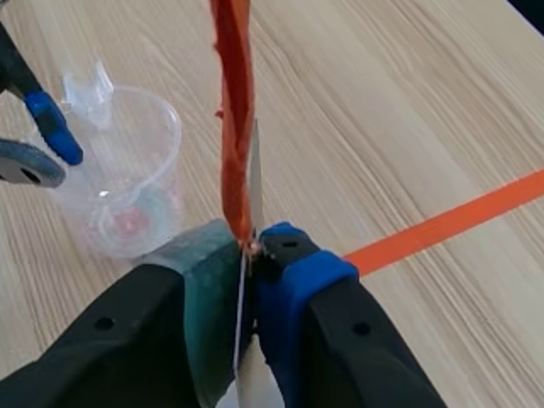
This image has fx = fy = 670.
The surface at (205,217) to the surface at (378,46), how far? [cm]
~22.3 centimeters.
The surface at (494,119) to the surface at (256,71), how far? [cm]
~19.9 centimeters.
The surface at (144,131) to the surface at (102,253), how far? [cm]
~8.7 centimeters.
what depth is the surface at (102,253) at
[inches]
~18.0 inches.
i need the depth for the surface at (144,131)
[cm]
~44.7 centimeters.
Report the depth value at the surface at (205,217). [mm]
~479 millimeters.
